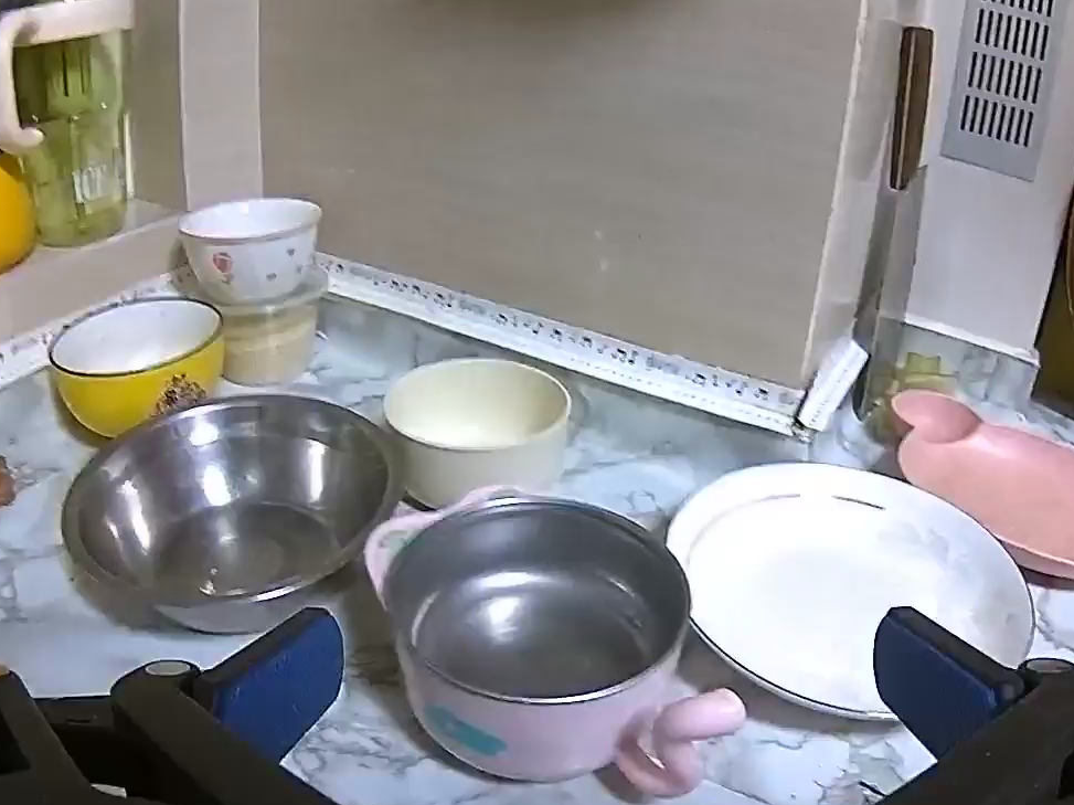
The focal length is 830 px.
Query: How wide must the gripper open to fit around the pink-handled steel bowl near (542, 620)?
Result: 11.9cm
Query: What's the distance to the cream bowl near (468, 421) from the camera position?
Result: 54.5cm
Query: What's the straight distance from the yellow bowl near (162, 375) over to the cream bowl near (468, 421)?
Result: 20.5cm
Query: Need depth of the pink-handled steel bowl near (542, 620) from the camera.
Result: 37.0cm
